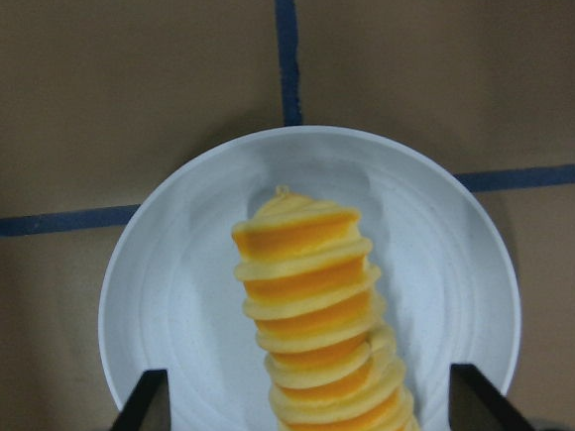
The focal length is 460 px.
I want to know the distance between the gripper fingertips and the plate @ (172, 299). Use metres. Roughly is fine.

0.10 metres.

